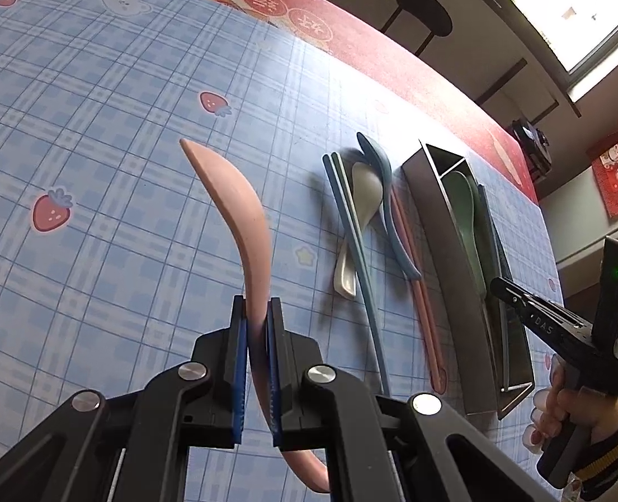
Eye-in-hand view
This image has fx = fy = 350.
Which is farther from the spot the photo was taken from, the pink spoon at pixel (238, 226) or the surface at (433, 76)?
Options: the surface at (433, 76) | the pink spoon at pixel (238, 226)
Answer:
the surface at (433, 76)
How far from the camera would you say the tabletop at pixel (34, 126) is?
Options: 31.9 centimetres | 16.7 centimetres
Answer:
16.7 centimetres
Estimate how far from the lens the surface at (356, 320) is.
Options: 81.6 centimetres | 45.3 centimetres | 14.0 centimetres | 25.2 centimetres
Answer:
25.2 centimetres
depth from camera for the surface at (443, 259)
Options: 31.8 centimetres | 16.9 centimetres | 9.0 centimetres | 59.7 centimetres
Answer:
31.8 centimetres
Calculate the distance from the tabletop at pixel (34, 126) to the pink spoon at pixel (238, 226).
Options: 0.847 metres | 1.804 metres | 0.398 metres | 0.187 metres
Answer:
0.187 metres
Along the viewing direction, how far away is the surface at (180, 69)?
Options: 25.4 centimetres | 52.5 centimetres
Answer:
25.4 centimetres
